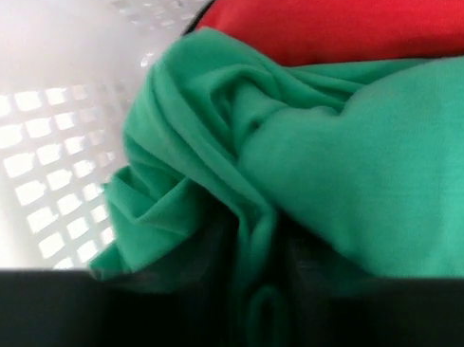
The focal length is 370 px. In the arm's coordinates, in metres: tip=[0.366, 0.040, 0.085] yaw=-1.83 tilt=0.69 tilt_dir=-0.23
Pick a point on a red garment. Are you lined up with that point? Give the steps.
Red garment: at (371, 9)
Spot straight below the gripper: (253, 208)
Offset right in the picture ≈ 0.037 m
Offset up in the picture ≈ 0.070 m
Picture right, in the arm's axes = (cos(yaw), sin(yaw)) = (cos(-1.83), sin(-1.83)) = (-0.256, -0.967)
Picture up, in the arm's axes = (-sin(yaw), cos(yaw)) = (0.967, -0.256)
Move = offset right * picture right + offset up * picture up = 0.037 * (-0.256, -0.967) + 0.070 * (0.967, -0.256) = (0.058, -0.054) m
Goal = tip + move = (0.366, 0.040) + (0.058, -0.054) = (0.424, -0.014) m
Length of the move = sqrt(0.058^2 + (-0.054)^2) = 0.079 m
Lined up (within 0.02 m)? 0.079 >= 0.02, so no
